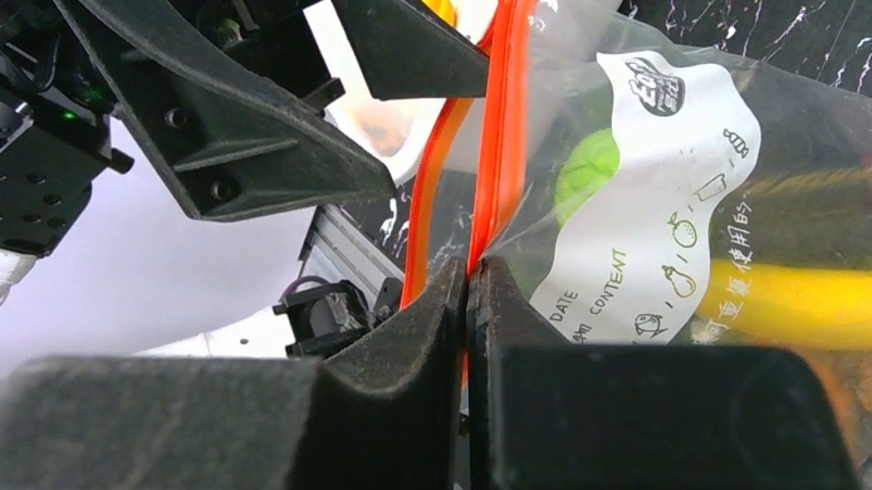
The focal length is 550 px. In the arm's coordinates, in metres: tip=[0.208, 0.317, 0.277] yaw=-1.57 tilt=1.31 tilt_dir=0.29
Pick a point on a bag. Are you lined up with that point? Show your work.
Bag: pixel (694, 176)
Spot straight below the gripper: (796, 323)
Offset right in the picture ≈ 0.040 m (as if seen from straight overhead; perspective puts the point's pixel left of the landing spot)
Offset up in the picture ≈ 0.031 m
Picture right, in the arm's axes = (cos(yaw), sin(yaw)) = (cos(-1.57), sin(-1.57)) = (0.001, -1.000)
Picture up, in the arm's axes = (-sin(yaw), cos(yaw)) = (1.000, 0.001)
Move = offset right · picture right + offset up · picture up = 0.040 · (0.001, -1.000) + 0.031 · (1.000, 0.001) = (0.031, -0.040) m
Goal = tip + move = (0.208, 0.317) + (0.031, -0.040) = (0.239, 0.277) m
Length of the move = √(0.031² + (-0.040)²) = 0.051 m
Lined up (within 0.02 m)? 0.051 ≥ 0.02, so no
